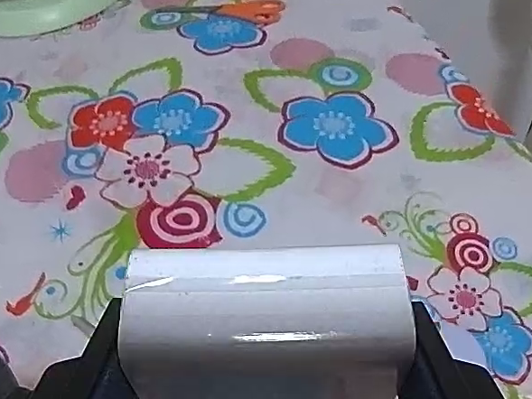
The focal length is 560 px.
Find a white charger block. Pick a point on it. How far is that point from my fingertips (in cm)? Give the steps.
Where the fingertips would meet: at (272, 326), depth ≈ 12.9 cm
White charger block: at (268, 340), depth ≈ 9.7 cm
Ahead = object depth − fingertip depth = 9.7 − 12.9 = -3.2 cm
Right of the fingertips ≈ -0.1 cm
Down from the fingertips ≈ -0.6 cm
Straight-line distance = √(ahead² + right² + down²) = √((-3.2)² + (-0.1)² + (-0.6)²) = 3.3 cm
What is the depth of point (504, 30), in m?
0.848
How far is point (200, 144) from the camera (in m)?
0.372
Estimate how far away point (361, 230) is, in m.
0.310
